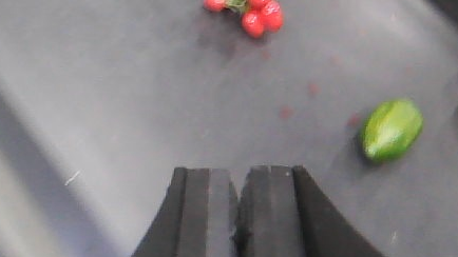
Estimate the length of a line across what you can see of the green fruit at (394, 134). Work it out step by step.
True span: about 4.9 cm
Edge pixels: (373, 112), (408, 148)
Span in the image = sqrt((408 - 373)^2 + (148 - 112)^2) = 50 px
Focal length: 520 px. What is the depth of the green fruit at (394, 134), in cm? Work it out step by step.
Distance from the camera = focal length * true span / span in the image = 520 * 4.9 / 50 = 51.0 cm
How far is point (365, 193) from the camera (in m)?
0.514
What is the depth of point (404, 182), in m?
0.542
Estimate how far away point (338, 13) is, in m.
0.678
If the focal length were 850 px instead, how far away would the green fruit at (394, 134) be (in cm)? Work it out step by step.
Distance from the camera = focal length * true span / span in the image = 850 * 4.9 / 50 = 83.3 cm
